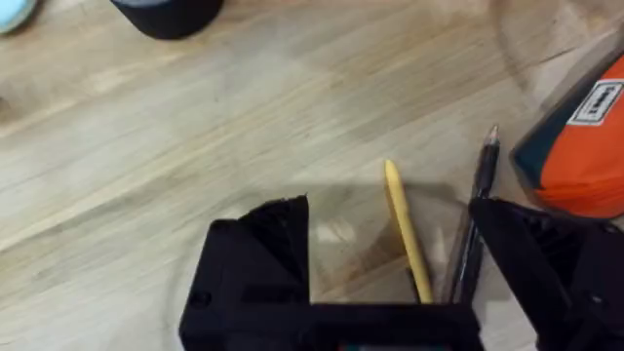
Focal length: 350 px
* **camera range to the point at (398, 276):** 0.27 m
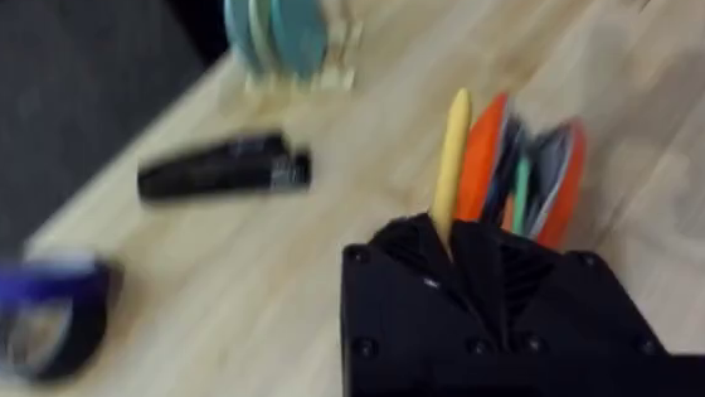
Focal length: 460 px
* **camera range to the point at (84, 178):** 1.66 m
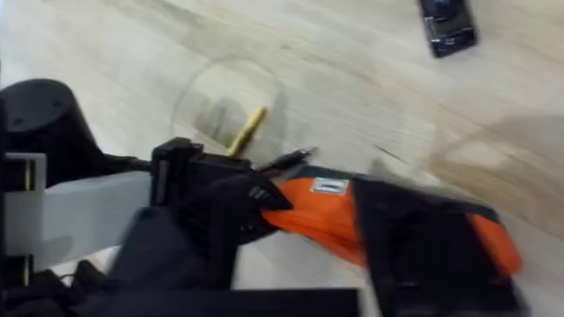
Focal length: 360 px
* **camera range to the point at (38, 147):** 0.26 m
